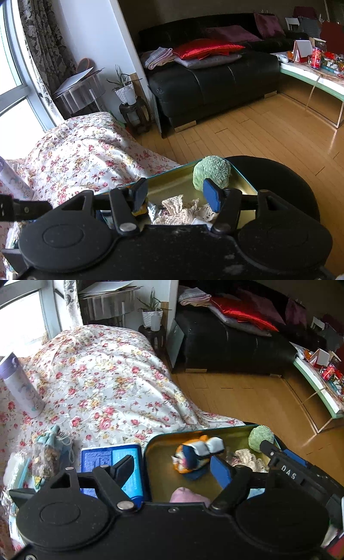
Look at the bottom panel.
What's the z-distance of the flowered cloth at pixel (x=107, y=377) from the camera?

40.1 cm

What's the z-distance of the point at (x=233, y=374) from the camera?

111.3 cm

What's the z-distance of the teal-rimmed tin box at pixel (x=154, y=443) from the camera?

28.3 cm

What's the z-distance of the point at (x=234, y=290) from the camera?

154.9 cm

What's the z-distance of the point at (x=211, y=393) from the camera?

97.1 cm

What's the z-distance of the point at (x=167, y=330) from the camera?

105.9 cm

